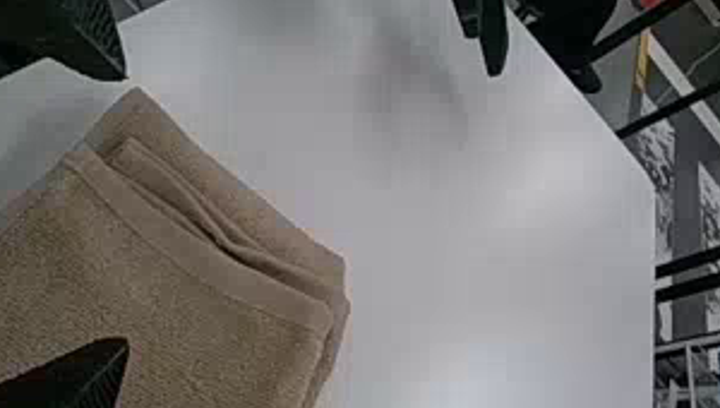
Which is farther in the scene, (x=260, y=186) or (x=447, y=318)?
(x=447, y=318)

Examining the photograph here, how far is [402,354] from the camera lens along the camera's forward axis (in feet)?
1.219

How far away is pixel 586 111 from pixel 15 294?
77.5 cm

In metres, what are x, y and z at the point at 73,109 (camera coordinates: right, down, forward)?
(-0.167, -0.055, 0.294)

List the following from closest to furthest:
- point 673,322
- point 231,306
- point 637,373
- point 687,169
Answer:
point 231,306
point 637,373
point 673,322
point 687,169

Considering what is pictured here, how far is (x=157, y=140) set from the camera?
0.303 meters

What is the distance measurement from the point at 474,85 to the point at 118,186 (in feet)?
1.450

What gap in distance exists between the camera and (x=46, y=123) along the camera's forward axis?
0.923ft

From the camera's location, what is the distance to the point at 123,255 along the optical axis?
26.6 cm

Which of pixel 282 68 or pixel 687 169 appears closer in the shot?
pixel 282 68

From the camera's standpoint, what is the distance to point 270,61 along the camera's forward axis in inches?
16.31

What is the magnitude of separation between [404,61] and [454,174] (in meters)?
0.130

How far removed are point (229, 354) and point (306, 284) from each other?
0.209 ft

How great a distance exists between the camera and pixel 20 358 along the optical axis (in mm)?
221

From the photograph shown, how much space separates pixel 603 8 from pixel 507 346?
189.7 centimetres

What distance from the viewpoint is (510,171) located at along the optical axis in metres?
0.576

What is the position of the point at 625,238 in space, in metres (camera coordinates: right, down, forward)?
(0.341, 0.045, 0.689)

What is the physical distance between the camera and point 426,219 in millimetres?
451

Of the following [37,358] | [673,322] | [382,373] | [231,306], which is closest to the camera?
[37,358]

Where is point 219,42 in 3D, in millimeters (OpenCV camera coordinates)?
(-107, -123, 390)

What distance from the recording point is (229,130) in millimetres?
358

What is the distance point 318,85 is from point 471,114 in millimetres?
211

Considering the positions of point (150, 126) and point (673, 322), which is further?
point (673, 322)
